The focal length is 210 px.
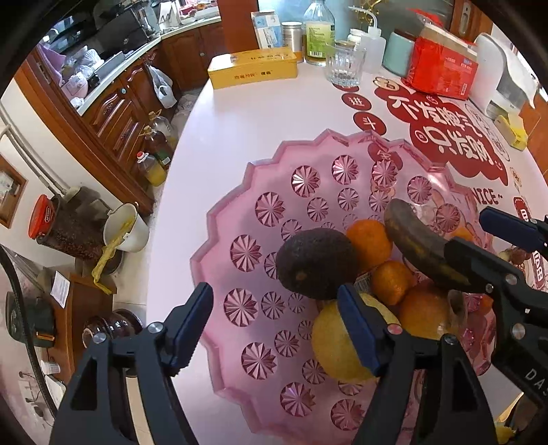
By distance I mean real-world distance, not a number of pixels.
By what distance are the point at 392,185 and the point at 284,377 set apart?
199 mm

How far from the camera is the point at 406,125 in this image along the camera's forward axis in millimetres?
275

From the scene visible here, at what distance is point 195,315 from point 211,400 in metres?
0.144

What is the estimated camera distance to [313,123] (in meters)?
0.281

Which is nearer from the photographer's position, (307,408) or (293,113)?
(307,408)

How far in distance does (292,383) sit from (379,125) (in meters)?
0.357

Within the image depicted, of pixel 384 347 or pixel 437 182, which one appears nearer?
pixel 384 347

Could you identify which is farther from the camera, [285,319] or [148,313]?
[148,313]

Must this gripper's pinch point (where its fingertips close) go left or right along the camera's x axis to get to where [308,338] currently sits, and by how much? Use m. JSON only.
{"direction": "right", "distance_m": 0.031}

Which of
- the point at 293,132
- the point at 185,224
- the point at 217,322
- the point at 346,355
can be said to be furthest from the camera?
the point at 293,132

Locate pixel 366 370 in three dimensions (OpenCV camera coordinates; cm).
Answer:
(5.9, 8.7, 10.1)

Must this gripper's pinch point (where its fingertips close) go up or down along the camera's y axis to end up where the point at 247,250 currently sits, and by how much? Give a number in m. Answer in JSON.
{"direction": "up", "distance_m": 0.021}

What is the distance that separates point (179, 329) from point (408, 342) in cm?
9.2

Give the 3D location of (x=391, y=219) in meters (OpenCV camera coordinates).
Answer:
(0.096, -0.011, 0.152)

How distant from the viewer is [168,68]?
1.257 m

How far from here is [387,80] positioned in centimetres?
34.9

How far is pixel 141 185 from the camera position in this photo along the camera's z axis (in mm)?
1077

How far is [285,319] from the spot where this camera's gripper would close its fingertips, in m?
0.050

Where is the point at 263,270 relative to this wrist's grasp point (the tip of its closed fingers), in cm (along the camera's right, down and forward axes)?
(-0.7, -0.3, 3.9)

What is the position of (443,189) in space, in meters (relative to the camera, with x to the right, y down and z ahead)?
(0.172, -0.043, 0.158)

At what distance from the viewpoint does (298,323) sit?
166mm

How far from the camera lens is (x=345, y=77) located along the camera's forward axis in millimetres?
320

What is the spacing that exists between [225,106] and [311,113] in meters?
0.153

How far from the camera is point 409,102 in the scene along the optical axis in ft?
1.014

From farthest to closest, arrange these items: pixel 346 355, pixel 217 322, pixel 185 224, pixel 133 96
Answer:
pixel 133 96
pixel 185 224
pixel 217 322
pixel 346 355

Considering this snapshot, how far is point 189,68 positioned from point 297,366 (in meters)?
2.149

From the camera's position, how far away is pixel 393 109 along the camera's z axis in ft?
0.970
